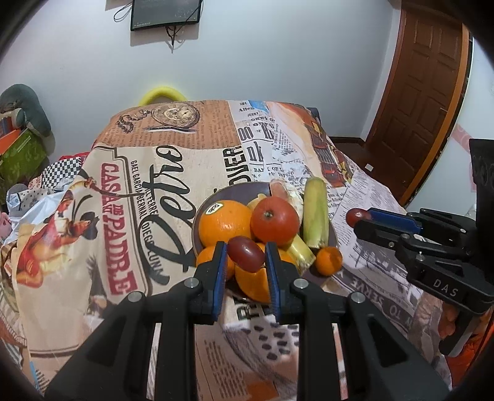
[request] In a photo editor, should I drag the pale green corn cob left or right to bring it horizontally closer to the large orange at (x=223, y=222)?
Options: left | right
[reply] left
[request] If a divider were set up midway between the pale green corn cob and the large orange at (x=223, y=222), which compartment would the large orange at (x=223, y=222) end up in, from the camera's view: left or right?
Options: left | right
[reply] left
[request] To fill a windowsill from end to end, which would you need a smaller number of, the dark red grape at (x=243, y=254) or the red tomato at (x=274, y=219)?
Options: the dark red grape | the red tomato
[reply] the red tomato
[request] Is the statement that the pale green corn cob outsizes the dark red grape at (x=243, y=254) in real life untrue?
Options: yes | no
[reply] no
[request] Were the small mandarin at (x=329, y=261) exchanged with an item placed at the very middle of the picture, in which direction, left or right, would the small mandarin at (x=329, y=261) be carried?
Options: left | right
[reply] left
